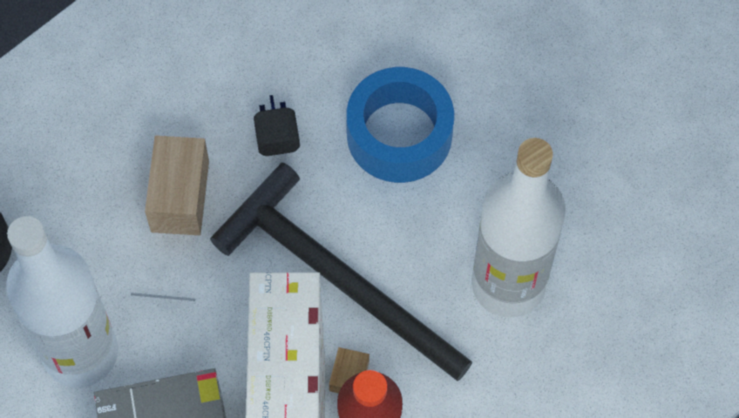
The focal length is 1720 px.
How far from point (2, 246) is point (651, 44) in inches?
28.33

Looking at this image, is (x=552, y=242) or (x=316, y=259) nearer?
(x=552, y=242)

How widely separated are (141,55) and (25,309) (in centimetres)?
42.0

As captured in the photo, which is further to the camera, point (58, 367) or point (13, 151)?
point (13, 151)

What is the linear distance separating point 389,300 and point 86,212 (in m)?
0.33

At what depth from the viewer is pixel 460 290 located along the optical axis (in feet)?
5.72

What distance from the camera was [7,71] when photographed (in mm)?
1845

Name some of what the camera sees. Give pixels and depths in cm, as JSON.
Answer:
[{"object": "block", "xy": [347, 367], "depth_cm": 168.7}]

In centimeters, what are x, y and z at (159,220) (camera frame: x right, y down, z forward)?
(-21.2, 1.2, 173.8)

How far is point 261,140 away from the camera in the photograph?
1.77 meters

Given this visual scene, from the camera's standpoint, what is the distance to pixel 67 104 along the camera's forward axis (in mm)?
1829

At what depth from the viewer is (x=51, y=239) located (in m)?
1.76

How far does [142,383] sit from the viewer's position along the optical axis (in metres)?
1.62

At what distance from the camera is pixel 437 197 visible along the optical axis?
70.29 inches

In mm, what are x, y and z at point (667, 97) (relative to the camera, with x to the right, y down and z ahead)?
(317, -118, 1833)

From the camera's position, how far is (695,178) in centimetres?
179.4

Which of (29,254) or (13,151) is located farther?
(13,151)

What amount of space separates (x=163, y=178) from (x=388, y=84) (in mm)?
253
